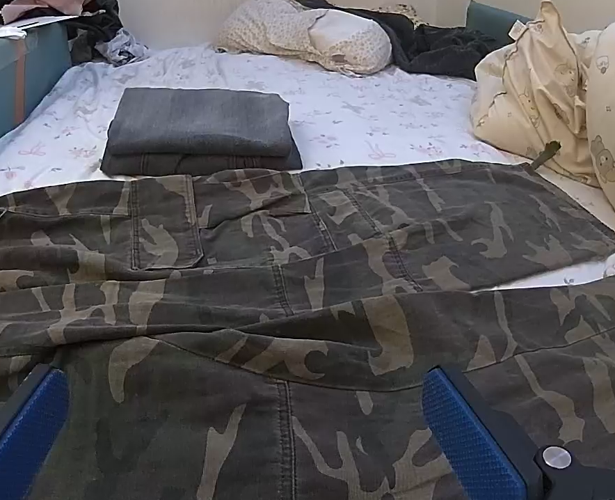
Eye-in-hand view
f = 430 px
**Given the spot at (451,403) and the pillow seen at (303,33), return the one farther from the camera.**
the pillow seen at (303,33)

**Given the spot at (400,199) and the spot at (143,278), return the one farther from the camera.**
the spot at (400,199)

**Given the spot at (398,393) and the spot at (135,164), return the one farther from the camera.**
the spot at (135,164)

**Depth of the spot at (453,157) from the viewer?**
660 millimetres

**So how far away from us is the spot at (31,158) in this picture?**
567 millimetres

